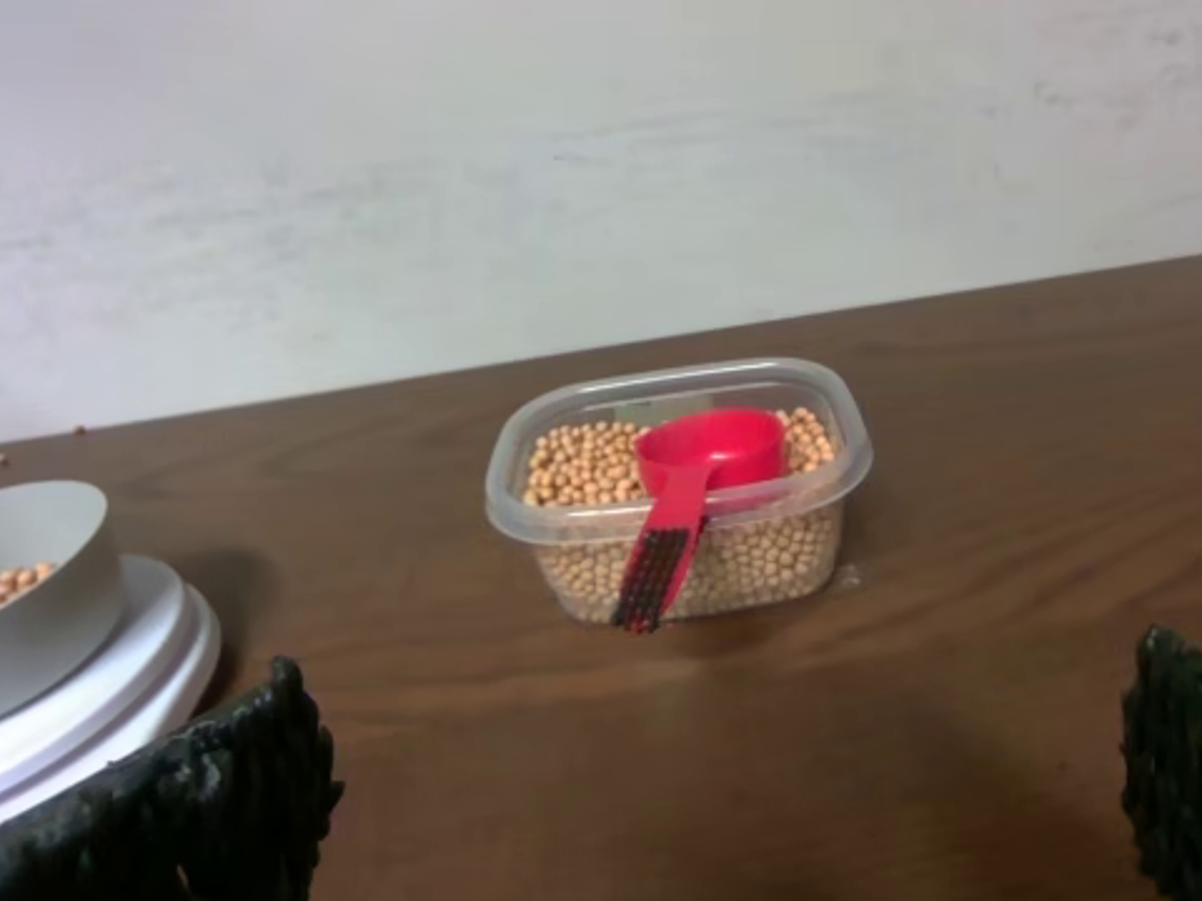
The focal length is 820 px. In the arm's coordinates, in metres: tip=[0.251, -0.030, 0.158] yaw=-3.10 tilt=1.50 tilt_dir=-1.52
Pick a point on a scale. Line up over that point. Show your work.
Scale: at (121, 702)
Where the gripper would land: below the picture
Error right in the picture ≈ -0.244 m
Error up in the picture ≈ 0.153 m
Picture right, in the arm's axes = (cos(yaw), sin(yaw)) = (cos(-3.10), sin(-3.10)) = (-0.999, -0.042)
Picture up, in the arm's axes = (-sin(yaw), cos(yaw)) = (0.042, -0.999)
Move = error right × picture right + error up × picture up = -0.244 × (-0.999, -0.042) + 0.153 × (0.042, -0.999) = (0.250, -0.143) m
Goal = tip + move = (0.251, -0.030) + (0.250, -0.143) = (0.501, -0.173) m
Length of the move = √(0.250² + (-0.143)²) = 0.288 m
Lined up before moving (within 0.02 m)? 0.288 ≥ 0.02, so no
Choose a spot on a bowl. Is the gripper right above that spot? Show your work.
Bowl: at (26, 524)
Where the gripper would land: below the picture
Error right in the picture ≈ -0.318 m
Error up in the picture ≈ 0.225 m
Picture right, in the arm's axes = (cos(yaw), sin(yaw)) = (cos(-3.10), sin(-3.10)) = (-0.999, -0.042)
Picture up, in the arm's axes = (-sin(yaw), cos(yaw)) = (0.042, -0.999)
Move = error right × picture right + error up × picture up = -0.318 × (-0.999, -0.042) + 0.225 × (0.042, -0.999) = (0.327, -0.211) m
Goal = tip + move = (0.251, -0.030) + (0.327, -0.211) = (0.578, -0.241) m
Length of the move = √(0.327² + (-0.211)²) = 0.389 m
Lined up (within 0.02 m)? 0.389 ≥ 0.02, so no
